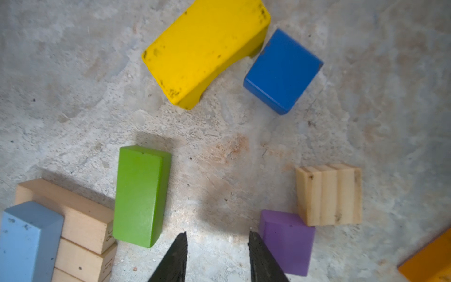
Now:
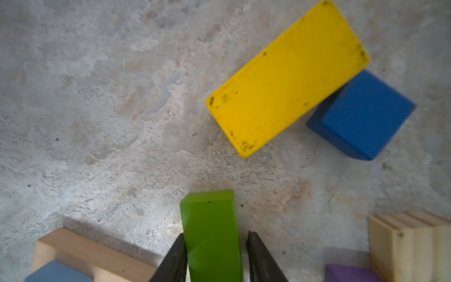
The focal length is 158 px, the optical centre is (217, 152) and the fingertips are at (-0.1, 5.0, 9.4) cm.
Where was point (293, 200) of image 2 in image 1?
[233, 154]
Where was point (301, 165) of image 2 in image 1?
[239, 122]
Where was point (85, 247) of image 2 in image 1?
[59, 192]
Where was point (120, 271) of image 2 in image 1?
[86, 211]
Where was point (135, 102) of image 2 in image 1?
[99, 65]
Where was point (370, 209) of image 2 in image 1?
[298, 161]
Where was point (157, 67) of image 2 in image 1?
[117, 33]
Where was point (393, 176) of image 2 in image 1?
[317, 132]
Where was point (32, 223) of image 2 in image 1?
[16, 174]
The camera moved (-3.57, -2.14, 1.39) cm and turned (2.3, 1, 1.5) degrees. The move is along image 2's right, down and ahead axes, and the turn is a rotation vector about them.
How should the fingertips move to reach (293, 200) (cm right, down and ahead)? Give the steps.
Match in image 1: (233, 154)
Lens distortion: small
Corrected for the turn = (233, 154) rotated by (-2.3, -1, -1.5) degrees = (230, 160)
Disparity in x = 230 − 293 = -63 px
Pixels from centre = 230 − 217 = 13 px
Depth = (focal length × move right − pixels from centre × move ahead) ÷ disparity = (158 × (-3.57) − 13 × 1.39) ÷ (-63) = (-564.06 − 18.07) ÷ (-63) = -582.13 ÷ (-63) = 9.2 cm
Right of the camera ≈ 4.4 cm
Down from the camera ≈ 2.6 cm
Offset = (right, down, depth) − fingertips = (4.4, 2.6, 9.2) − (-0.1, 5.0, 9.4) = (4.5, -2.4, -0.2) cm
Between the fingers? no
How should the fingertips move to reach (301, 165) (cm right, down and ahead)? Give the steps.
Match in image 1: (239, 122)
Lens distortion: small
Corrected for the turn = (239, 122) rotated by (-2.3, -1, -1.5) degrees = (235, 128)
Disparity in x = 235 − 301 = -66 px
Pixels from centre = 235 − 217 = 18 px
Depth = (focal length × move right − pixels from centre × move ahead) ÷ disparity = (158 × (-3.57) − 18 × 1.39) ÷ (-66) = (-564.06 − 25.02) ÷ (-66) = -589.08 ÷ (-66) = 8.9 cm
Right of the camera = (x − centre x) × depth ÷ focal length = (301 − 217) × 8.9 ÷ 158 = 4.7 cm
Down from the camera = (y − centre y) × depth ÷ focal length = (165 − 152) × 8.9 ÷ 158 = 0.7 cm
Offset = (right, down, depth) − fingertips = (4.7, 0.7, 8.9) − (-0.1, 5.0, 9.4) = (4.8, -4.3, -0.5) cm
Between the fingers? no
